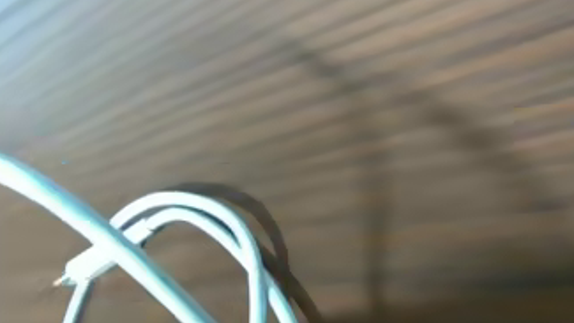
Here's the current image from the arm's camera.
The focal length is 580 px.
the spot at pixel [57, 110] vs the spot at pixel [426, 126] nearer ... The spot at pixel [426, 126]
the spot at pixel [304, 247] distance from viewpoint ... 110 millimetres
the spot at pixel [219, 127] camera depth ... 138 millimetres
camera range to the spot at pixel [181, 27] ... 163 millimetres
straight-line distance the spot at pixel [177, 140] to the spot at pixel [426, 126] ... 70 millimetres
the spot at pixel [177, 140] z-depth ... 147 millimetres
